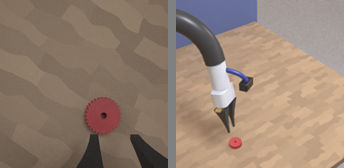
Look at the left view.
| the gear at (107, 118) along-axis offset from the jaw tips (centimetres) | 4.9 |
